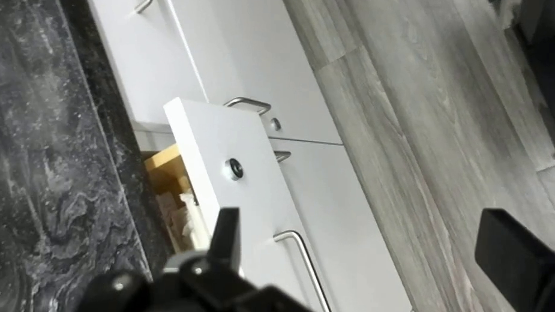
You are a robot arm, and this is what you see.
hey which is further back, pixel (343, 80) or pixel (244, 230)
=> pixel (343, 80)
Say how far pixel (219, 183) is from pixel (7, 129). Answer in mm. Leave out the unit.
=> 231
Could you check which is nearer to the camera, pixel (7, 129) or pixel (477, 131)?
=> pixel (7, 129)
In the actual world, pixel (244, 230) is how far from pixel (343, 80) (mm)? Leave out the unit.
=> 893
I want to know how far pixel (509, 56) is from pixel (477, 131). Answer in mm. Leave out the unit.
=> 189
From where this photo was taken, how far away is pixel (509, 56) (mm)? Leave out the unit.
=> 1071
